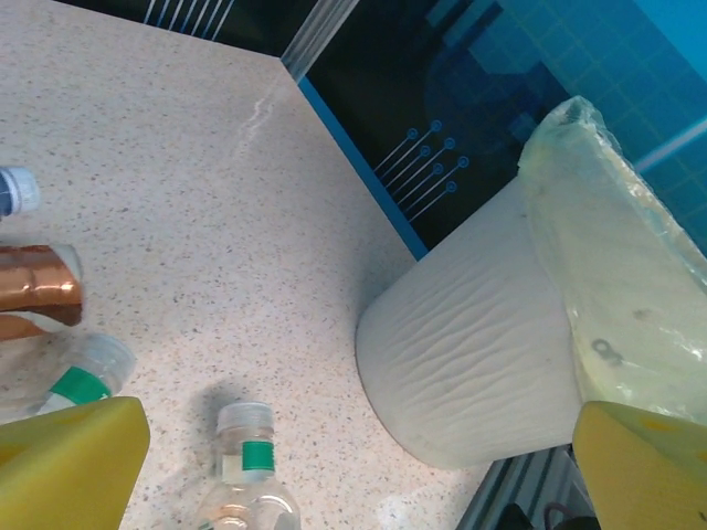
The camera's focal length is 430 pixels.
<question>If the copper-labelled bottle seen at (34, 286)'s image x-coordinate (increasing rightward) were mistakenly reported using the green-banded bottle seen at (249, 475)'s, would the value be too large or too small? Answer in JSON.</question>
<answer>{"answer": "too large"}</answer>
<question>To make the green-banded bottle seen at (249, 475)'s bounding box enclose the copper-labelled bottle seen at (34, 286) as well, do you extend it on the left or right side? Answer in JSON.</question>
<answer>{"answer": "left"}</answer>
